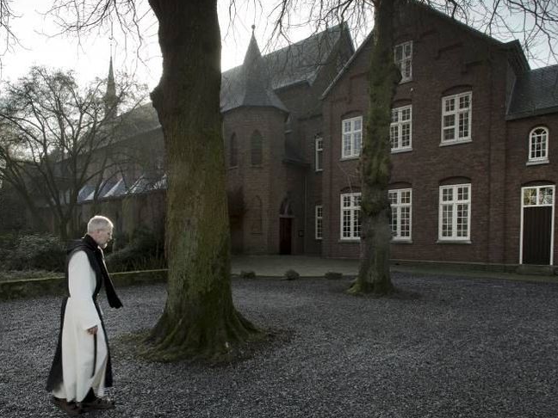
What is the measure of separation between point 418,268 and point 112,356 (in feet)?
54.7

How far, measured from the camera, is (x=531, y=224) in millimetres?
18441

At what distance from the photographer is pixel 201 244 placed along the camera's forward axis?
5.70 meters

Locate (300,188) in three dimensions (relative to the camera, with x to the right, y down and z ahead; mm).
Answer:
(1265, -1284, 27742)

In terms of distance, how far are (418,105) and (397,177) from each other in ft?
11.5

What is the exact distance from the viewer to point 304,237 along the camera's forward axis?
89.8 ft

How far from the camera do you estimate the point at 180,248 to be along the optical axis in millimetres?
5711

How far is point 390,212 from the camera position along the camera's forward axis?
1158 cm

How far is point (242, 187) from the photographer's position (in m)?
25.6

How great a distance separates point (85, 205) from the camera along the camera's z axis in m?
39.0

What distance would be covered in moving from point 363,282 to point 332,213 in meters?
12.5

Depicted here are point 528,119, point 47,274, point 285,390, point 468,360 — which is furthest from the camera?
point 528,119

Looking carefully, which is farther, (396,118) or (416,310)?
(396,118)

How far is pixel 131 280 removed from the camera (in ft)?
41.3

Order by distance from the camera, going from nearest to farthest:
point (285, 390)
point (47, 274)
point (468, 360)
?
point (285, 390) < point (468, 360) < point (47, 274)

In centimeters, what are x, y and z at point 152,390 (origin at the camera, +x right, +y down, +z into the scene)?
(-134, 192, 423)

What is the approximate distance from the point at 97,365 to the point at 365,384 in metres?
2.81

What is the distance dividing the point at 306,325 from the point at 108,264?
1078 centimetres

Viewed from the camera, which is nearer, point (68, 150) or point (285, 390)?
point (285, 390)

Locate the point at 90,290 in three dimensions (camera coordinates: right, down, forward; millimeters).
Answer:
(-1689, 729, 3559)

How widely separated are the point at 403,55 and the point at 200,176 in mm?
19147

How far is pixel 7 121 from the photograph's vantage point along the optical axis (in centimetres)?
1910

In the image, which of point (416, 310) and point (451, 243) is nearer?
point (416, 310)
